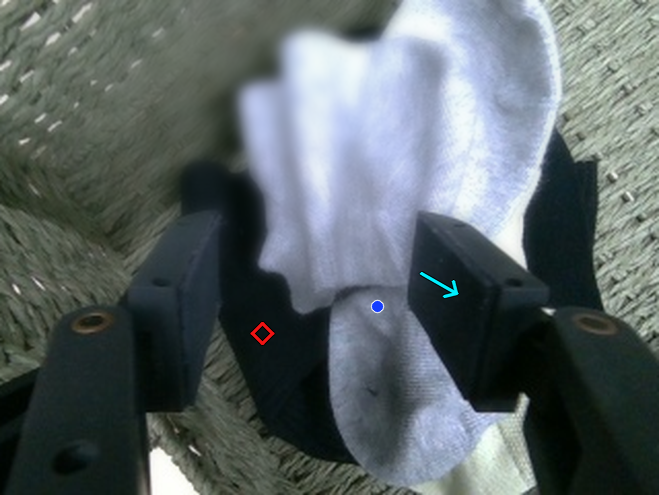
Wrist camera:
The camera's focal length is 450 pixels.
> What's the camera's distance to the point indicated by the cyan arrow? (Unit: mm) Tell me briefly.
89 mm from the camera.
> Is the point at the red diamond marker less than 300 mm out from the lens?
Yes.
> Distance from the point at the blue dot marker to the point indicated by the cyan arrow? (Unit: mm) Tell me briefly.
approx 52 mm
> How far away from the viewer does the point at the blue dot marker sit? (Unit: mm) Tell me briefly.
Approximately 139 mm.
